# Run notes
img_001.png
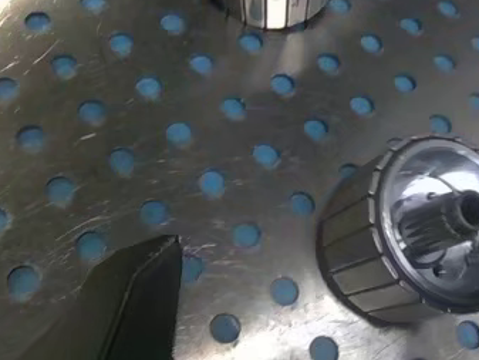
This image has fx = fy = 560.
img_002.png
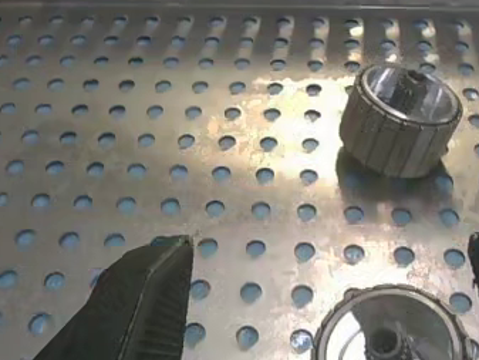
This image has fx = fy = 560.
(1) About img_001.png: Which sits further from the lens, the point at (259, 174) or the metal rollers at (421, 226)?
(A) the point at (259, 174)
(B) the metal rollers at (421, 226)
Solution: (A)
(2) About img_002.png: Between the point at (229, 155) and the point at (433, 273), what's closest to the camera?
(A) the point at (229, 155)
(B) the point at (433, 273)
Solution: (B)
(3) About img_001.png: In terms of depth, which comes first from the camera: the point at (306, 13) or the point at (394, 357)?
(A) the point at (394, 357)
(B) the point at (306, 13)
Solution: (A)
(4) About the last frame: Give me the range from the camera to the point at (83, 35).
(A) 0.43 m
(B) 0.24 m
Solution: (B)
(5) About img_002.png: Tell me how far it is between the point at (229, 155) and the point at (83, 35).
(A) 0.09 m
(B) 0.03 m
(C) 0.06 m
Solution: (A)
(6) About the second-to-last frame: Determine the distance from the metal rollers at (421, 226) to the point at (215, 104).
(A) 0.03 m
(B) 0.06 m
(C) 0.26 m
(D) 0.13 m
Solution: (B)
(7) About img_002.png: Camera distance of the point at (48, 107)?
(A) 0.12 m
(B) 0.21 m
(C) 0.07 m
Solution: (B)
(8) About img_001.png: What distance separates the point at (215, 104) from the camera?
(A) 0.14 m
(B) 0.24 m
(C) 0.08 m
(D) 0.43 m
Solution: (A)
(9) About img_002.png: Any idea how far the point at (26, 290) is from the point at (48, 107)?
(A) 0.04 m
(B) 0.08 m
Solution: (B)
